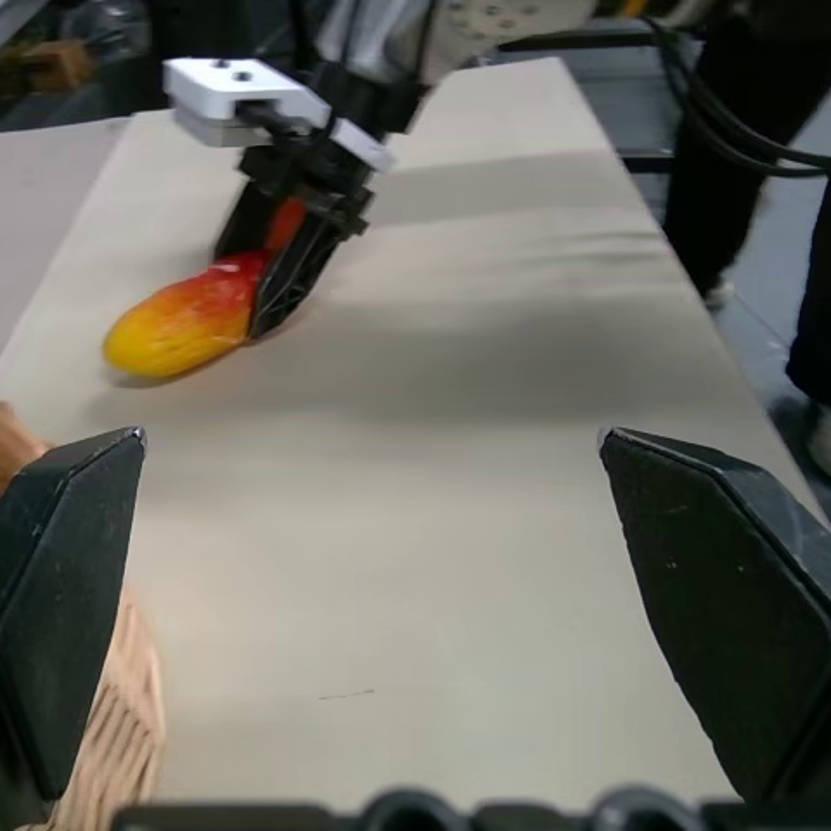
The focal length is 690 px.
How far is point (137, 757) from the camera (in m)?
0.213
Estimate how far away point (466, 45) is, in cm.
31.3
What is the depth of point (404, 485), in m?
0.295
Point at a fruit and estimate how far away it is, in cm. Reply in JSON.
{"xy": [193, 321], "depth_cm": 34.5}
